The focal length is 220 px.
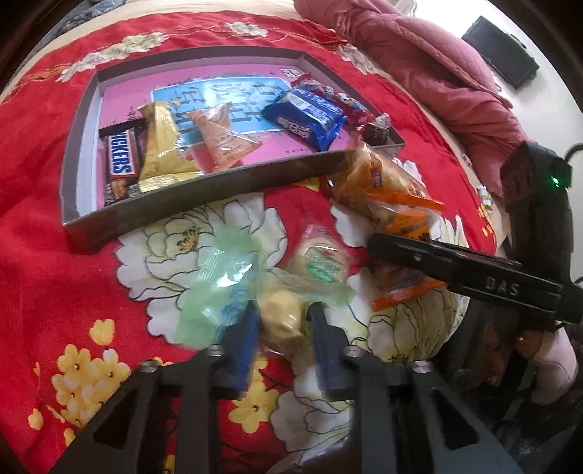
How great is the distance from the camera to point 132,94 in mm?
153

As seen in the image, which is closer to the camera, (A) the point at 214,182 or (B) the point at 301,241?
(A) the point at 214,182

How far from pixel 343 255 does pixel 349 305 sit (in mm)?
33

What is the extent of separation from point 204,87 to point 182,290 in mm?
212

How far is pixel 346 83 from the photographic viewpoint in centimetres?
22.7

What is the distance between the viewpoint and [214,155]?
0.440ft

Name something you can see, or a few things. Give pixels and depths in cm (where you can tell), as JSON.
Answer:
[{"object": "green pack", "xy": [320, 266], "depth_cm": 12.7}, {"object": "shallow grey box", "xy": [204, 189], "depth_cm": 11.8}, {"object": "red floral cover", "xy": [44, 276]}]

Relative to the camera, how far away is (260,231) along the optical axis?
0.462 ft

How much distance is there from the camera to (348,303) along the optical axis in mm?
142

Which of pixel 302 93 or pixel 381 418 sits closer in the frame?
pixel 381 418

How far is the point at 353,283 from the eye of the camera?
14.9 cm

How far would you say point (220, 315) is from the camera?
0.114m

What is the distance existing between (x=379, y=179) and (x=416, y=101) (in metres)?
0.544

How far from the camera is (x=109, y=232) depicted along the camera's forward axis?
9.8 cm

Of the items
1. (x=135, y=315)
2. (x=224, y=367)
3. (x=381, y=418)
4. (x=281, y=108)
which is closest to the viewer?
(x=381, y=418)

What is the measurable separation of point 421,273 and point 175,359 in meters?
0.170

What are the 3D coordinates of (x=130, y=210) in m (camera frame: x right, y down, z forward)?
(-0.082, -0.021, 0.097)

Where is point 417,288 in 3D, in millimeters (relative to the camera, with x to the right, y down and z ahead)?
(97, 29, 146)
